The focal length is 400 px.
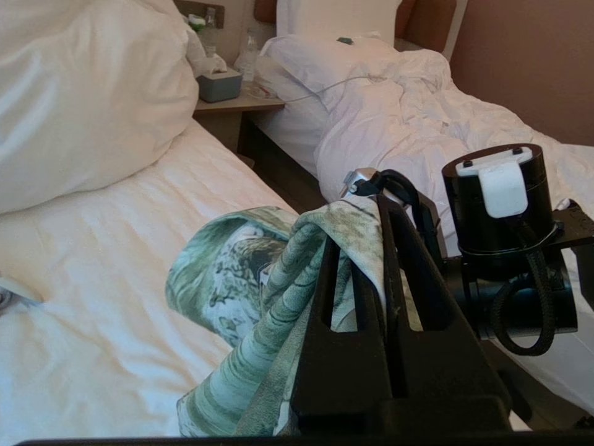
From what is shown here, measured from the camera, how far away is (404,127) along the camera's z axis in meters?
1.258

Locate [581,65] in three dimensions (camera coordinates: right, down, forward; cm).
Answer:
(149.0, -82.8, 195.5)

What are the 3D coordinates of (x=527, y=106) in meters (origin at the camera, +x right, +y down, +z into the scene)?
(1.333, -0.673, 2.190)

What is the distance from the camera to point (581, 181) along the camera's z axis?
3.591ft

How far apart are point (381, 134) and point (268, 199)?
496mm

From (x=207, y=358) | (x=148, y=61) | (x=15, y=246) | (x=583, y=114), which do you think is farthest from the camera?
(x=583, y=114)

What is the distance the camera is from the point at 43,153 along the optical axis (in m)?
0.687

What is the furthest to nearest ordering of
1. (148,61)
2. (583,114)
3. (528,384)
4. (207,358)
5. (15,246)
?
(583,114), (528,384), (148,61), (15,246), (207,358)

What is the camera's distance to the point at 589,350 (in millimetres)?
875

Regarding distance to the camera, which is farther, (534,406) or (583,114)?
(583,114)

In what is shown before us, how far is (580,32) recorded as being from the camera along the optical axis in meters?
1.919

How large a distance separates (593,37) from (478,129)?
129.3 centimetres

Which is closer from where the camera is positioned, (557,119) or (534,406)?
(534,406)

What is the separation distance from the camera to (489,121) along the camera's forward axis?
1.299m

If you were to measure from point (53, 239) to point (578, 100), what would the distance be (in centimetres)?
242.0

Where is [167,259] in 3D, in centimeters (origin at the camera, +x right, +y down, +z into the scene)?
(-22.0, 6.2, 70.8)

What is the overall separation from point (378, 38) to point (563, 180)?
1.221 meters

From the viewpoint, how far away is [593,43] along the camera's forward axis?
1.894m

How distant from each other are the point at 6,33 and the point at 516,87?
2363 mm

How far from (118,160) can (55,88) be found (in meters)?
0.167

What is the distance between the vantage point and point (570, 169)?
1.127m

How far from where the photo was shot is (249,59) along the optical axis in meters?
1.626

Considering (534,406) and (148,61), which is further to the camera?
(534,406)
